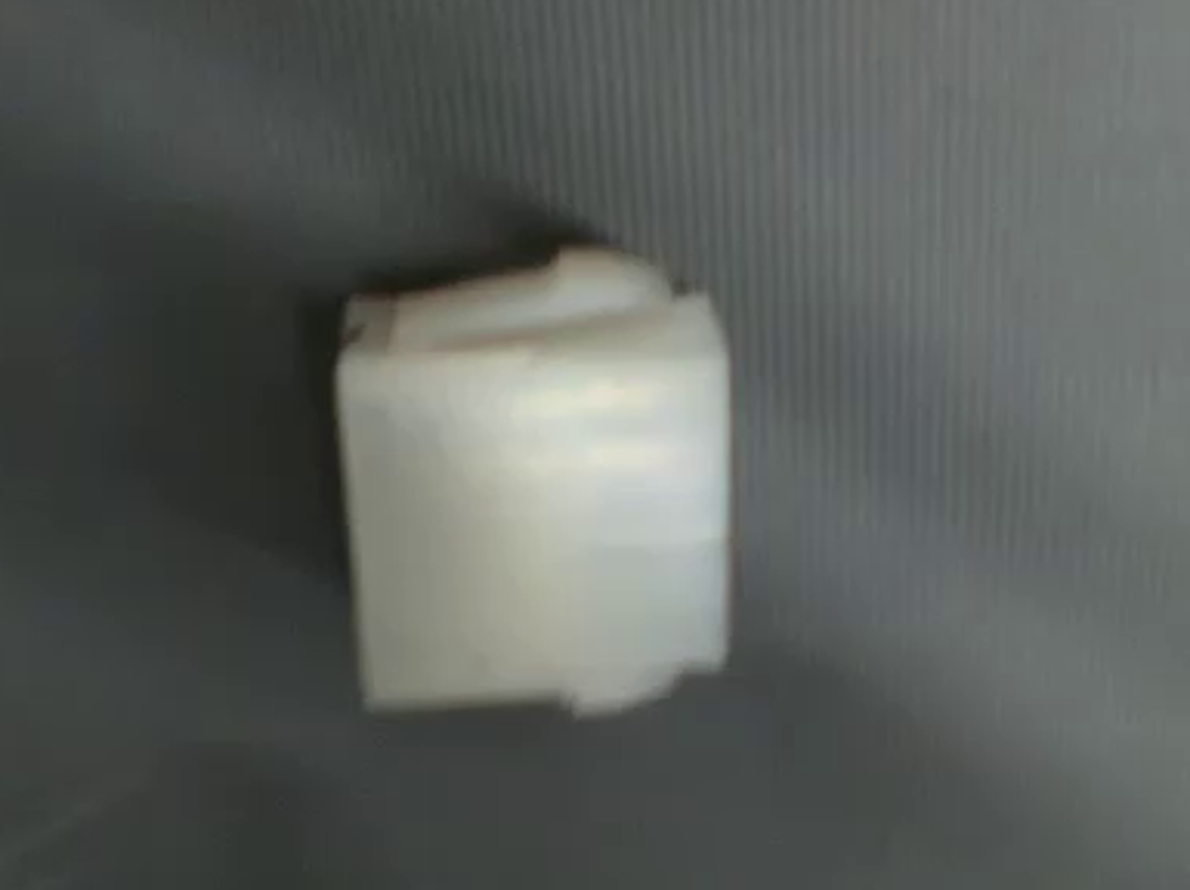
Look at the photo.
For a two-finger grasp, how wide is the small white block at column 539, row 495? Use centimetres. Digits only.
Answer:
2.5
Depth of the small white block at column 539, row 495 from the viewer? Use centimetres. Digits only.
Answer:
11.9
